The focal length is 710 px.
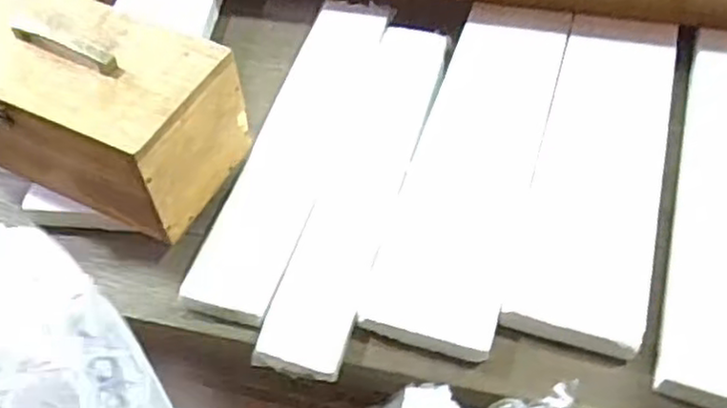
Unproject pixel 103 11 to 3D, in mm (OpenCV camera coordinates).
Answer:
(-307, -227, 840)

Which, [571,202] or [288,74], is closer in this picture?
[571,202]

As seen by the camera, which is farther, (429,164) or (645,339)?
(429,164)

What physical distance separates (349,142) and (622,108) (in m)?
0.379

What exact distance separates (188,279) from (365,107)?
0.353 meters

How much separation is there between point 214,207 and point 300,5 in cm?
42.7

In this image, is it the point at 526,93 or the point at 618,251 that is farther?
the point at 526,93

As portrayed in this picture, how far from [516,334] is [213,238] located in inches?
14.87

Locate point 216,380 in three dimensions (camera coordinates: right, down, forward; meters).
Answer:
(-0.188, 0.226, 0.910)

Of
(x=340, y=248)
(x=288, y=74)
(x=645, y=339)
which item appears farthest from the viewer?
(x=288, y=74)

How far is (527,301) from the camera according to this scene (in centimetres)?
80.1

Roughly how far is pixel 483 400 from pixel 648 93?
0.505 metres

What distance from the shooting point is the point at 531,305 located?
2.615ft

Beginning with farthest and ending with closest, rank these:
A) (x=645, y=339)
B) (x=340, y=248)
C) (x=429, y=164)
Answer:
(x=429, y=164)
(x=340, y=248)
(x=645, y=339)

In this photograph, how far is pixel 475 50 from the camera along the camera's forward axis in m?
1.065

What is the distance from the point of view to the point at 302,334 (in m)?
0.784

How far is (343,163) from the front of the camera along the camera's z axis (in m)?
0.935

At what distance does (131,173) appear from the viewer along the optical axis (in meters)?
0.740

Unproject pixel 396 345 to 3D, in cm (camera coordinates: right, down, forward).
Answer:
(3.7, 15.9, 79.8)

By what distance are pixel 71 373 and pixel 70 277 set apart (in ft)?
0.234

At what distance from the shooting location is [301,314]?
79.7 cm

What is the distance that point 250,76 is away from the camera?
107.8cm

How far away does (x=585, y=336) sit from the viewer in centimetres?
78.1
